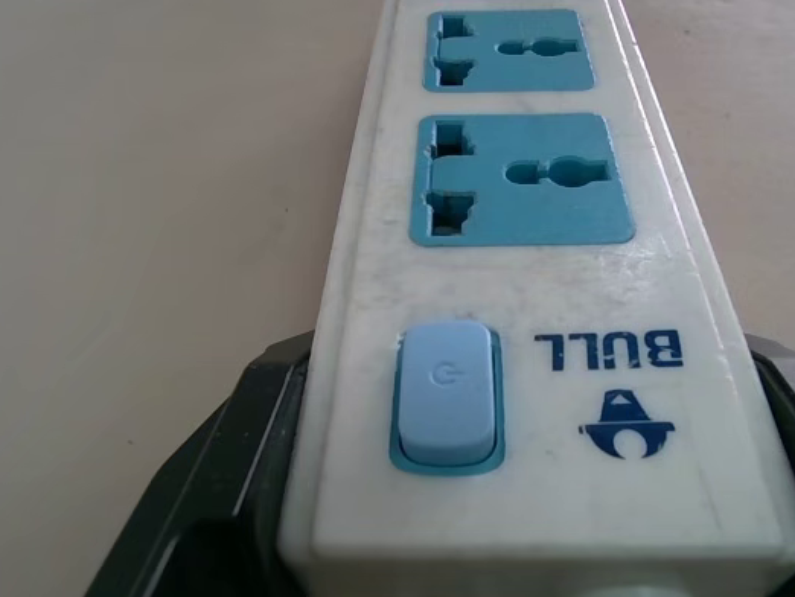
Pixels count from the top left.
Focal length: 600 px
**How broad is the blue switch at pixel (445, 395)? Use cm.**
1.3 centimeters

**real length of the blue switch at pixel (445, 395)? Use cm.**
1.8 centimeters

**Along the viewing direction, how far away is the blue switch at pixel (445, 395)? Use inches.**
2.6 inches

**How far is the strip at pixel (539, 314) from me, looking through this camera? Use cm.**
7.6 centimeters

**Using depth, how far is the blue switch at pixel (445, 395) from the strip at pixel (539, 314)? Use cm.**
1.7 centimeters

